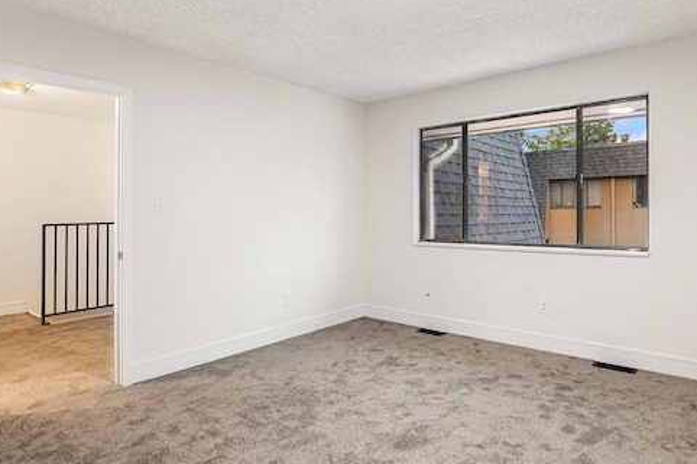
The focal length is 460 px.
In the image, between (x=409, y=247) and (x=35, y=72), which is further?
(x=409, y=247)

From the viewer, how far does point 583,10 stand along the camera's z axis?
107 inches

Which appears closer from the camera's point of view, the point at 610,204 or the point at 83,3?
the point at 83,3

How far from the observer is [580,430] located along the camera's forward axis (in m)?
2.53

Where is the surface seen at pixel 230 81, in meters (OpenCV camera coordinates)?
(-1.01, -1.30, 3.97)

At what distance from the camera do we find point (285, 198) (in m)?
4.49

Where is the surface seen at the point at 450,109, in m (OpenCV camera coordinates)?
(1.03, -1.24, 4.53)

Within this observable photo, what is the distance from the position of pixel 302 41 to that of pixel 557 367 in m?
3.11

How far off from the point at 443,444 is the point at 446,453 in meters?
0.09

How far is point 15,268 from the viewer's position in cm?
592

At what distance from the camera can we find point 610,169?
3931 mm

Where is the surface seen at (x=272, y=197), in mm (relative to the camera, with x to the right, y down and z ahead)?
(-704, -334, 4366)

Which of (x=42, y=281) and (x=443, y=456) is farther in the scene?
(x=42, y=281)

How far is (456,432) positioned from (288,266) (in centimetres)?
242

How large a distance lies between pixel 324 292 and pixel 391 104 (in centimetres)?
217

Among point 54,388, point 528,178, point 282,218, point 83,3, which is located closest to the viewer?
point 83,3

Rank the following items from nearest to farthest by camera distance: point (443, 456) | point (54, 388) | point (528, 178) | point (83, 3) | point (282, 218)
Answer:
point (443, 456) → point (83, 3) → point (54, 388) → point (282, 218) → point (528, 178)

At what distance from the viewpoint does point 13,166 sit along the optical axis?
5.80 metres

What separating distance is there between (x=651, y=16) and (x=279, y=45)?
2.54 metres

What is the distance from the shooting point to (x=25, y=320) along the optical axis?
5.59 m

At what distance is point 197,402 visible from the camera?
304cm

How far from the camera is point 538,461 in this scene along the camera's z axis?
2240 mm

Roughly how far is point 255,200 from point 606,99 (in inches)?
121
